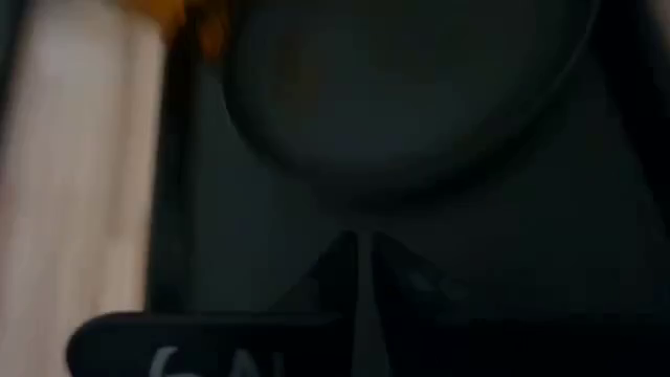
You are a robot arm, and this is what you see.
Query: What's the distance to the point at column 433, row 97 from the camera position (millimeters)?
Result: Around 212 millimeters.
Query: Looking at this photo, what's the depth of the point at column 594, row 110 (millimeters)?
Result: Around 191 millimeters.
Query: Could you work out the distance between the point at column 613, row 267 and the point at column 198, row 49 (millimeters)?
Result: Around 367 millimeters.
Query: Find the distance between the point at column 407, row 287 and the camera. In millimeters, please.
Result: Around 71 millimeters.
Query: Need to know the nearer one: the point at column 613, row 267 or the point at column 143, row 91.
Result: The point at column 613, row 267.
Query: What is the distance between the point at column 143, row 91 and the point at column 433, row 97, measured point to point (millimeters)?
Result: Around 300 millimeters.
